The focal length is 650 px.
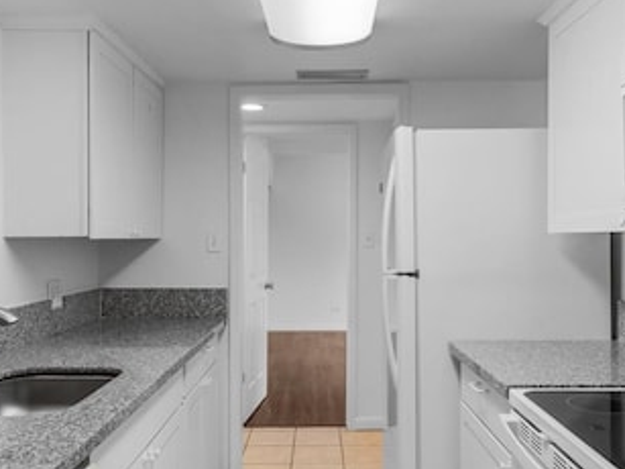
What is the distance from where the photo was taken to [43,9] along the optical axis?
249cm

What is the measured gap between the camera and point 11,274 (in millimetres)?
2577

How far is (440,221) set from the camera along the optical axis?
2469mm

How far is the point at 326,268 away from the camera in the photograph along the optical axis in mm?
8648

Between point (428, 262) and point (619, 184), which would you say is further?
point (428, 262)

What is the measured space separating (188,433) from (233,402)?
37.3 inches

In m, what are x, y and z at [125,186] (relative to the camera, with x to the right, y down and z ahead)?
(-0.82, -0.20, 2.92)

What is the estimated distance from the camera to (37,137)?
2580 millimetres

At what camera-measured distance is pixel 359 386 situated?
4492 mm

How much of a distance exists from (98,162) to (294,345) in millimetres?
5541

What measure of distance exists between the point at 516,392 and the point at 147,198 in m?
2.12

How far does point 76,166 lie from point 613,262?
2120 millimetres

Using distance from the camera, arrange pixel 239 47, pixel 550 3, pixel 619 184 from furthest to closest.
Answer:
pixel 239 47 > pixel 550 3 > pixel 619 184

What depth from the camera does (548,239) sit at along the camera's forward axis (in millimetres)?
2480

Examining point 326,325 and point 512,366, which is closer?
point 512,366

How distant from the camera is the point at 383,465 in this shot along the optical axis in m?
3.43

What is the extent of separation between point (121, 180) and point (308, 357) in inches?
182

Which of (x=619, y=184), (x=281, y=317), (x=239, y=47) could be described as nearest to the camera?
(x=619, y=184)

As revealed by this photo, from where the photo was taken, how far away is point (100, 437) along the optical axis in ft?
4.51

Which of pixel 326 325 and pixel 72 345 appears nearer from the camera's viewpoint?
pixel 72 345

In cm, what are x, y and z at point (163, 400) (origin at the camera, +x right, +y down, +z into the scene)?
(-48, 54, 207)

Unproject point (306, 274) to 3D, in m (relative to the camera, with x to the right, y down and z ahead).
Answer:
(-0.08, 0.55, 8.65)

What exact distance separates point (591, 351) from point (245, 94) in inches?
85.1
